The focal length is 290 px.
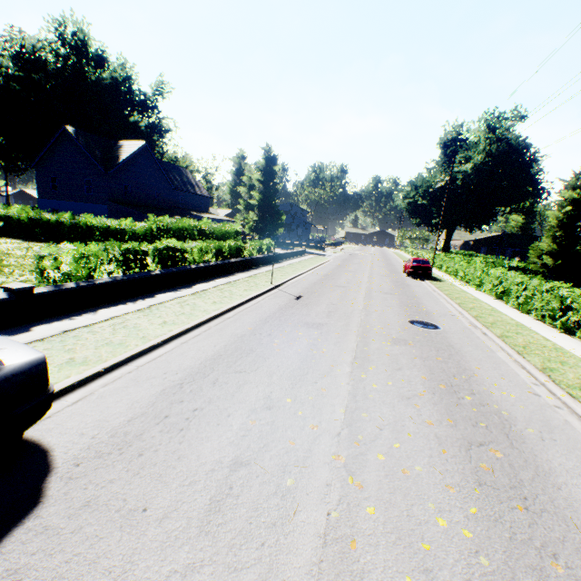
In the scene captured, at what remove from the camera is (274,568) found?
8.46 ft

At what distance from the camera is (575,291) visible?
37.4 feet

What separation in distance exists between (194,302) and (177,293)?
1.45m

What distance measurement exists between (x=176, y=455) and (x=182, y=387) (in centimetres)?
164

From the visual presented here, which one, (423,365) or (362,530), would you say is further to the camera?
(423,365)

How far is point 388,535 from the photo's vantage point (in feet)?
9.78

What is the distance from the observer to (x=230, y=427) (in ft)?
14.2

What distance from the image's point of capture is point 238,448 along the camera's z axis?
392 cm

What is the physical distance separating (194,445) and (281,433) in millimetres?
1224

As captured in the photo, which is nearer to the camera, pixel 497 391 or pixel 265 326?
pixel 497 391

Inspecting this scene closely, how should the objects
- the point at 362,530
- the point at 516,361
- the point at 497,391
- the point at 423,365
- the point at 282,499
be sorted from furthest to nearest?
the point at 516,361
the point at 423,365
the point at 497,391
the point at 282,499
the point at 362,530

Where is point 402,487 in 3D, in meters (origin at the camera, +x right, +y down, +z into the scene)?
(1.38, 2.43, 3.57)

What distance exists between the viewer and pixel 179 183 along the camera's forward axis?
42.8 metres

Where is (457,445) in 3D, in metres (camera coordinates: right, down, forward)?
(2.54, 2.36, 4.44)

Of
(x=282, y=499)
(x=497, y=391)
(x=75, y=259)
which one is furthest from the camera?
(x=75, y=259)

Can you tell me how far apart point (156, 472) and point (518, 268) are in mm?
43713

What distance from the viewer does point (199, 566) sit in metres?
2.54

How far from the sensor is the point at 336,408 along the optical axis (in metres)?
5.07

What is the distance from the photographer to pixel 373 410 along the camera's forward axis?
5098mm

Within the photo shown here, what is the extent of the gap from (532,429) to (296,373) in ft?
14.0

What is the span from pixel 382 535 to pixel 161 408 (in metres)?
3.47

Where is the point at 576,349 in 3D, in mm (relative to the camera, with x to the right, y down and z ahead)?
(9237, 1924, 9398)

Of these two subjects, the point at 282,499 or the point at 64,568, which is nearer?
the point at 64,568
